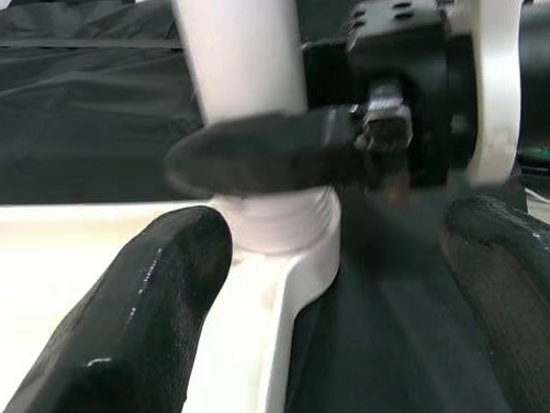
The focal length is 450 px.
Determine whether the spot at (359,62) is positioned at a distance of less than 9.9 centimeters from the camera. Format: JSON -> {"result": false}
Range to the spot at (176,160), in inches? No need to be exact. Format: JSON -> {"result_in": 6}
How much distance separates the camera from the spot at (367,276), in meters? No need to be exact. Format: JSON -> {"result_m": 0.24}
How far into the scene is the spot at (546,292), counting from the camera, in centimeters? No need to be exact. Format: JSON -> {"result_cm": 6}
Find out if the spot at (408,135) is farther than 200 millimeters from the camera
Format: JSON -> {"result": false}
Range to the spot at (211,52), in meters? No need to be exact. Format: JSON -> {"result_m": 0.15}
